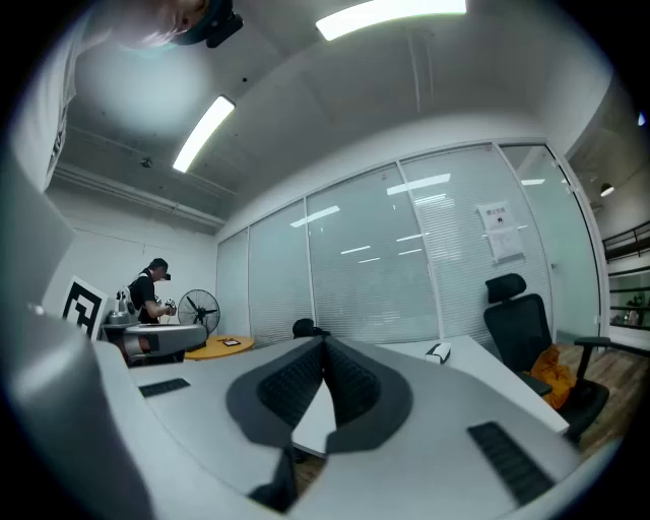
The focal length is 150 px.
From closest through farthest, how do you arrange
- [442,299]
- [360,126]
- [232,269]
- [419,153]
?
1. [442,299]
2. [419,153]
3. [360,126]
4. [232,269]

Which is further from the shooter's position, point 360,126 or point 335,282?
point 360,126

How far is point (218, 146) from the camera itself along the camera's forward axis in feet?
6.619

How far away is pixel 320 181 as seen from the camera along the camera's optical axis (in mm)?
1756

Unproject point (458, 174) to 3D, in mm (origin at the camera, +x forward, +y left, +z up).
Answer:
(1054, -1223, 812)

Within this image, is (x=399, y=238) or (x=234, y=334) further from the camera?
(x=234, y=334)

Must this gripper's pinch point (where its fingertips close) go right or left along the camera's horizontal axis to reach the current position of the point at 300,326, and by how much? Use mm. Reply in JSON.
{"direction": "left", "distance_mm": 243}

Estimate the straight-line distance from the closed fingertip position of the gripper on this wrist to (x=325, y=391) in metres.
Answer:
0.724

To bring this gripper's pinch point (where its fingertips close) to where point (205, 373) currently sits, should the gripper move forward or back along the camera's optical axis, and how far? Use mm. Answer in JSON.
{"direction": "back", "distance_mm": 58}

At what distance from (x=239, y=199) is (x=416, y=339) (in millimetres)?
3424

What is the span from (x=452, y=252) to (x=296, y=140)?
2.770m

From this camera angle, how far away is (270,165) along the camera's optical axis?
2364 millimetres

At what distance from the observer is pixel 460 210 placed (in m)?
1.022

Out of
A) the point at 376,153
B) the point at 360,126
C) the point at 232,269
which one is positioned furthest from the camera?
the point at 232,269

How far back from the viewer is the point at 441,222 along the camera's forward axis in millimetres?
1089

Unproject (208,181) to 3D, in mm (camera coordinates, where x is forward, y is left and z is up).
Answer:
(2174, 2141, 1441)

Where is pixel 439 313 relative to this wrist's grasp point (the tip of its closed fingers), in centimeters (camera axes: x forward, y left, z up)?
(88.2, -86.3, -34.8)

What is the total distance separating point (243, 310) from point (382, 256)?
2010mm

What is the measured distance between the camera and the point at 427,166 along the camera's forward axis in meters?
1.207

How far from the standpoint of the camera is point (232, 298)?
7.234ft

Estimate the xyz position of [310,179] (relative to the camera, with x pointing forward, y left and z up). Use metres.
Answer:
(1.842, 0.221, 1.062)

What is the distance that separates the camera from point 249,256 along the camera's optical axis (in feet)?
6.986

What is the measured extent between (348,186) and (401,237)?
2.620 ft

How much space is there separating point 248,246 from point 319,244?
4.161ft

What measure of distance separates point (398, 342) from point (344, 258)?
2.864 feet

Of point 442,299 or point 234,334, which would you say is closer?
point 442,299

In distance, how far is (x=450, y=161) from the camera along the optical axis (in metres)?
1.100
